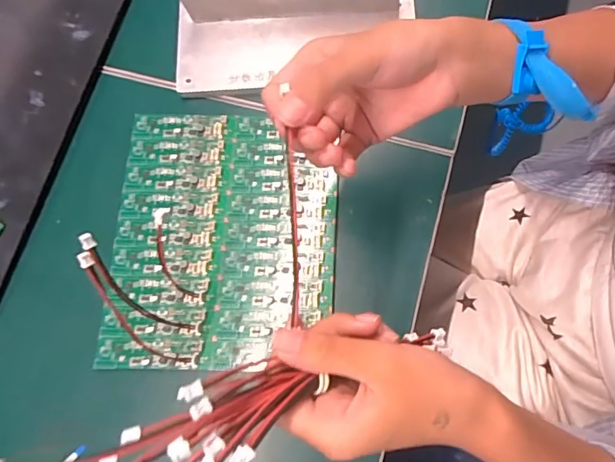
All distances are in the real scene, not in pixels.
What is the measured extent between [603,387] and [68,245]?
45.1cm

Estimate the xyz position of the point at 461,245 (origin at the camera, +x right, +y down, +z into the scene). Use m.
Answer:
(0.172, 0.016, 0.514)

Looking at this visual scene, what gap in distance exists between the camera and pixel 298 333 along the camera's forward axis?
0.23 meters

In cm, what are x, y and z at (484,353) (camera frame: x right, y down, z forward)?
(17.4, 12.0, 45.5)

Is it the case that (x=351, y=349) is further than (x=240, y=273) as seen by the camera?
No

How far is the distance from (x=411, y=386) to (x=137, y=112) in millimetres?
322

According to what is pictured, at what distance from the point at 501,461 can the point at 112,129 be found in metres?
0.37

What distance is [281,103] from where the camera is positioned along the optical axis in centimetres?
24.3

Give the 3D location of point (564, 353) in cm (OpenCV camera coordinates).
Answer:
(23.1, 11.0, 40.8)

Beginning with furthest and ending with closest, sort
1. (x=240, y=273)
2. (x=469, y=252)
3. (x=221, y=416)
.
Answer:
(x=469, y=252) > (x=240, y=273) > (x=221, y=416)

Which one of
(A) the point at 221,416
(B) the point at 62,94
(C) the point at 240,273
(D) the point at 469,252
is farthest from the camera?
(D) the point at 469,252

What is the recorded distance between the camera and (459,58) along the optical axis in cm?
26.1

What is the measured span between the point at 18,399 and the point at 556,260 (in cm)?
46.0

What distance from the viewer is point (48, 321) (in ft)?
1.30

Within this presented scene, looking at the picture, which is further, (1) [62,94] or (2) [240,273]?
(1) [62,94]

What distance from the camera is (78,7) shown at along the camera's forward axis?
0.44 m

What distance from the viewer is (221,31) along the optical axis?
416 mm

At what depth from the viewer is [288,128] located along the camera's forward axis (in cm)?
24.0

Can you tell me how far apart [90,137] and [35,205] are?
6.7 centimetres

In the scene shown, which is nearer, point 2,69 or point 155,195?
point 155,195

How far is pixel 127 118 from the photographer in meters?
0.42

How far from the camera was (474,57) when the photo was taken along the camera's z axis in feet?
0.87

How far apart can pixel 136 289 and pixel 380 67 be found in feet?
0.81
